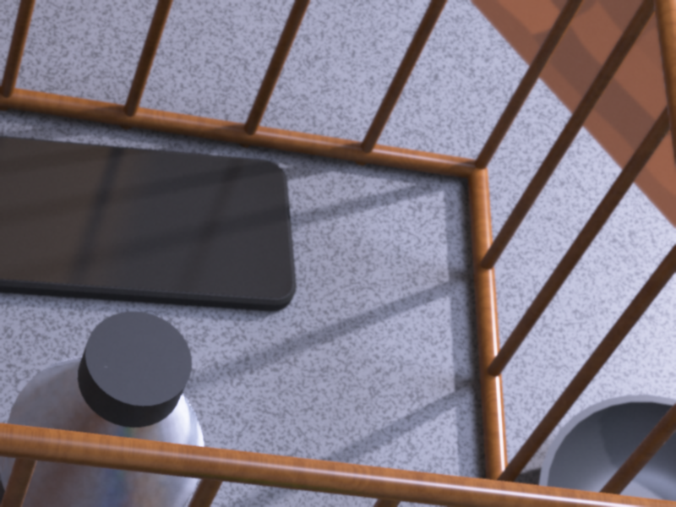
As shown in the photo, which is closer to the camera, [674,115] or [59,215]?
[674,115]

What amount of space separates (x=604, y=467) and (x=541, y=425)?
0.235 feet

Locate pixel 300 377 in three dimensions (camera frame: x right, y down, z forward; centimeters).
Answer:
(-1.4, 4.7, 76.9)

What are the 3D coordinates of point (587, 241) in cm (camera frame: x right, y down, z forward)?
(8.7, -0.4, 70.4)

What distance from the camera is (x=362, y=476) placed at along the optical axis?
532 millimetres

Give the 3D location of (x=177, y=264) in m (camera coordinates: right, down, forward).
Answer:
(-0.061, 0.004, 0.772)

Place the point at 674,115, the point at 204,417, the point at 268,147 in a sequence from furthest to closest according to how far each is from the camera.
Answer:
the point at 268,147, the point at 204,417, the point at 674,115

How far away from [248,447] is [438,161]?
15.8 cm

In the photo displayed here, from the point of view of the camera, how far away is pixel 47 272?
75.4cm

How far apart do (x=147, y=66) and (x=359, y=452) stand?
0.551 feet

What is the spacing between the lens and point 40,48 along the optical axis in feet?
2.689

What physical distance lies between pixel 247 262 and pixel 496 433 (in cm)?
11.6

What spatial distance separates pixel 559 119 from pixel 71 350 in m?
0.250

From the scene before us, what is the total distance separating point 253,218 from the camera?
79.3 centimetres

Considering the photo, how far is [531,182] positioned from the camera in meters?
0.763

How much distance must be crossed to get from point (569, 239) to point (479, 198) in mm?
44

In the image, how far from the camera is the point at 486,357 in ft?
2.582

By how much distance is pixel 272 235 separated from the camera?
0.791 meters

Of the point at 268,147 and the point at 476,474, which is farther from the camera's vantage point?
the point at 268,147

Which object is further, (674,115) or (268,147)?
(268,147)

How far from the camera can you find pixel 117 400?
1.815ft

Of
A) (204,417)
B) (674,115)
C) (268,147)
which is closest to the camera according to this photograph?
(674,115)

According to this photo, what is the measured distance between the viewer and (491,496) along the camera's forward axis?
0.540 m
